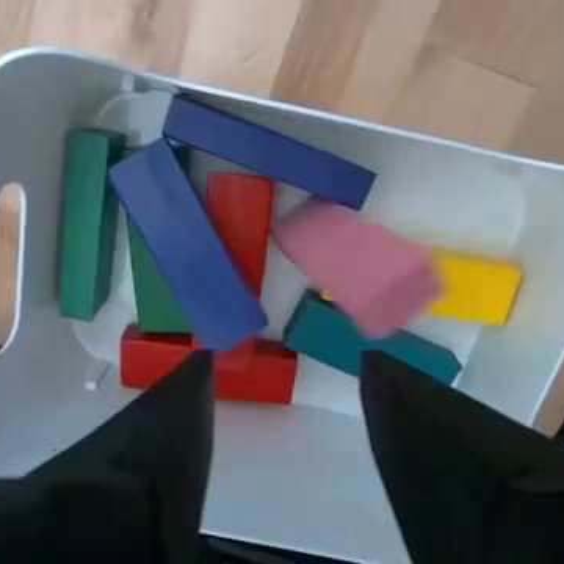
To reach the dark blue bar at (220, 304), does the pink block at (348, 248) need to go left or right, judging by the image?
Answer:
left
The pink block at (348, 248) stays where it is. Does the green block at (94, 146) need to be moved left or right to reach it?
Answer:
right
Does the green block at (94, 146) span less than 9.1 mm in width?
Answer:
no
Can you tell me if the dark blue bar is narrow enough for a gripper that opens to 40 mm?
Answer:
yes
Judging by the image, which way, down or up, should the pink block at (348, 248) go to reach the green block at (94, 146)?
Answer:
up
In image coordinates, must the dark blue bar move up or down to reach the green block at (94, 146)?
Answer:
up
